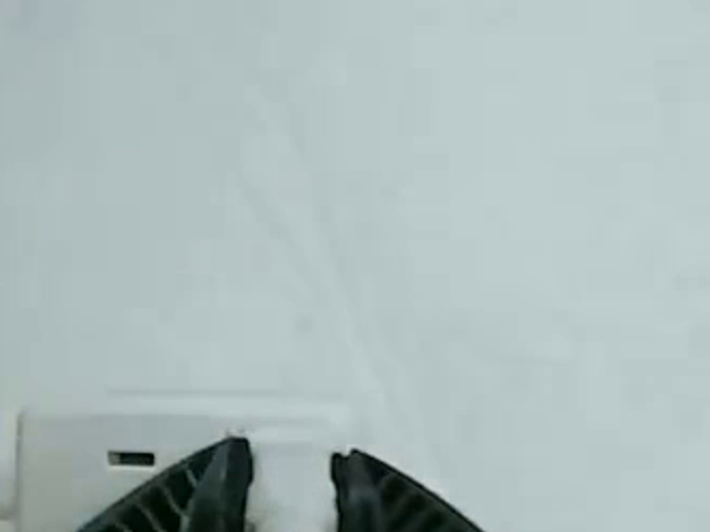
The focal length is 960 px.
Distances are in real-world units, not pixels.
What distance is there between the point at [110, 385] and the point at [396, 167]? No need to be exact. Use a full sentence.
Measured point to point, the point at [110, 385] and the point at [396, 167] are 8 cm apart.

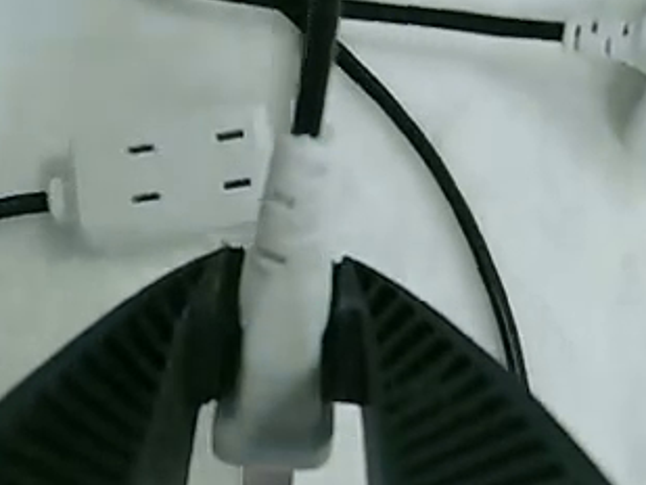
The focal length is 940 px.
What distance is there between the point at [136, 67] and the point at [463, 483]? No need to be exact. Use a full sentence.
Measured point to point, the point at [136, 67] and the point at [463, 483] are 18 cm apart.

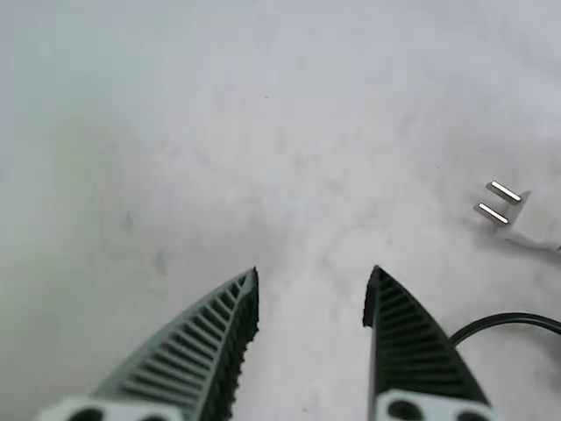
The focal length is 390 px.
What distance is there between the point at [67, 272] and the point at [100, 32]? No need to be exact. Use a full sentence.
Measured point to point, the point at [67, 272] and the point at [100, 32] are 14 cm apart.

